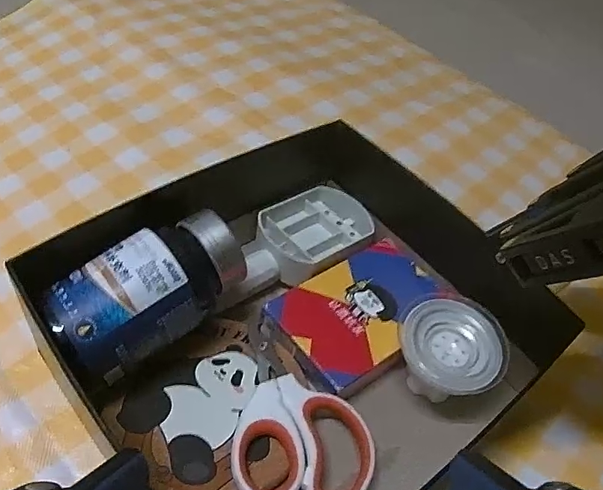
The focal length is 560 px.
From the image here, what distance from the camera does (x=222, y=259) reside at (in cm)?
24.6

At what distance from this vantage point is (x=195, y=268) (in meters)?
0.24

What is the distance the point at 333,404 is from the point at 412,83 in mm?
349

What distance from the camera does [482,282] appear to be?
27.8 cm

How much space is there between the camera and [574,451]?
25.6cm

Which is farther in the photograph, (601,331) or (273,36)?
(273,36)

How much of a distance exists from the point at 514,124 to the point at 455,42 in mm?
164

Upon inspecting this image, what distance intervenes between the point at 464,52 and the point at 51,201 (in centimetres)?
45.8

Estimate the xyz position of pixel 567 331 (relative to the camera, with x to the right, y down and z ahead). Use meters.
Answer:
(0.127, 0.038, 0.243)

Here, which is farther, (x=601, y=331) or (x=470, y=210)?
(x=470, y=210)

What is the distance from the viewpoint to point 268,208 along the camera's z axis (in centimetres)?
31.1

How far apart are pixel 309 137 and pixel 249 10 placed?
0.32 meters

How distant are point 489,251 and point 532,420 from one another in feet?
0.30

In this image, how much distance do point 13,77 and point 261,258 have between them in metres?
0.30

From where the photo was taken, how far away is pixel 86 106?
40.3cm

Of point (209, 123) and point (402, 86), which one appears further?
point (402, 86)

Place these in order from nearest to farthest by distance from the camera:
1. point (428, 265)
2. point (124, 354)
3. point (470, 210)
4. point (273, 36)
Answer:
1. point (124, 354)
2. point (428, 265)
3. point (470, 210)
4. point (273, 36)

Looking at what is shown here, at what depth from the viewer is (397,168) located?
0.29m

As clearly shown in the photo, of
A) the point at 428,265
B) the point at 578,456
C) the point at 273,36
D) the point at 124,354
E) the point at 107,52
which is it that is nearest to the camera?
the point at 124,354

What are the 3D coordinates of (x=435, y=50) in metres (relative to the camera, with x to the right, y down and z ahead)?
(0.142, -0.213, 0.568)

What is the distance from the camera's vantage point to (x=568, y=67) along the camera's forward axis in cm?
61.5

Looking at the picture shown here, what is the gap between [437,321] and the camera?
0.27 metres

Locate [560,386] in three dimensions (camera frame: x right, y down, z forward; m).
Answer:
(0.147, 0.076, 0.284)
